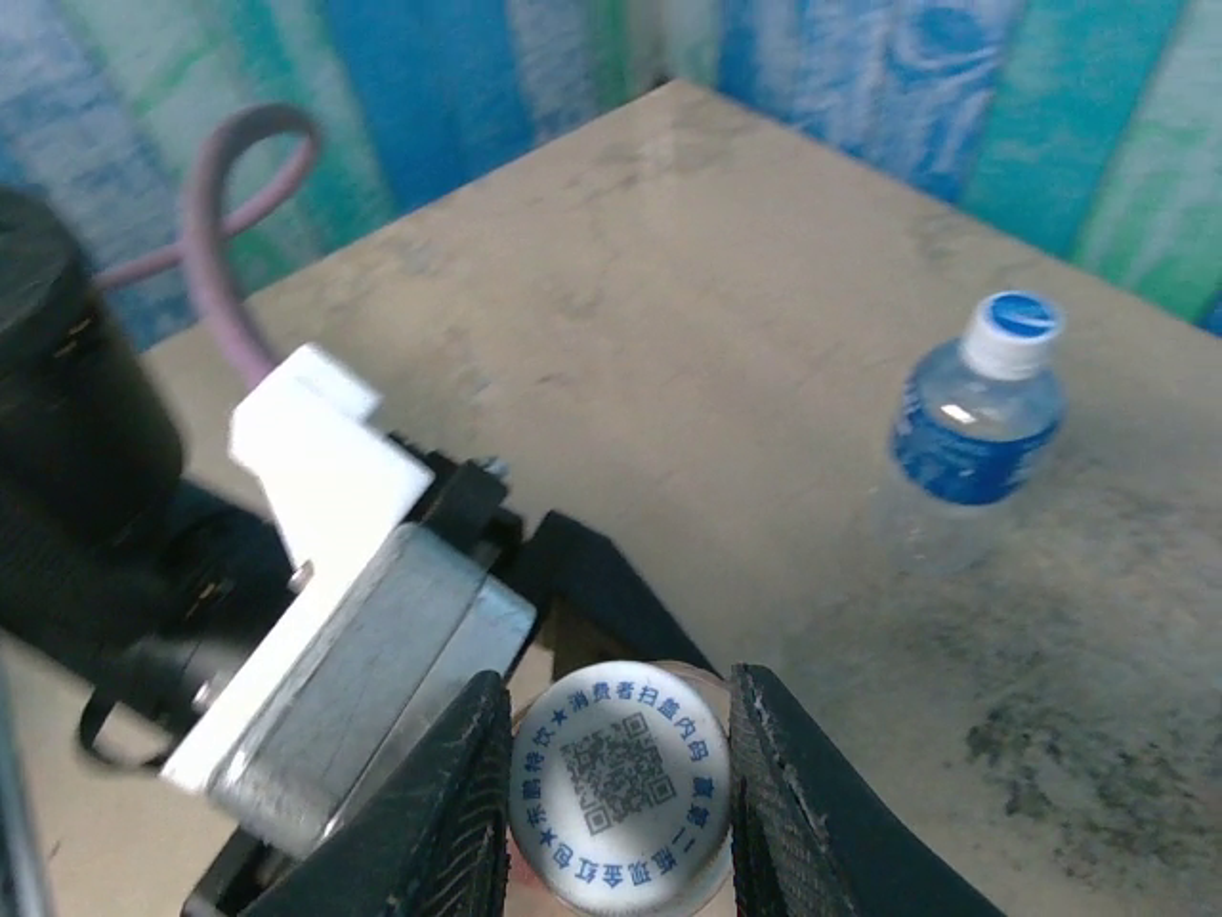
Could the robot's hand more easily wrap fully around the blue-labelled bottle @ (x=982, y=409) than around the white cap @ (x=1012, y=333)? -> no
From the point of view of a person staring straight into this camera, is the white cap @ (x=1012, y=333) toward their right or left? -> left
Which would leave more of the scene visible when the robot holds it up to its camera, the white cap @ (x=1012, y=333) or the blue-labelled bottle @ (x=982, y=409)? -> the white cap
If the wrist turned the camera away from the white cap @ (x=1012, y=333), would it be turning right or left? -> left
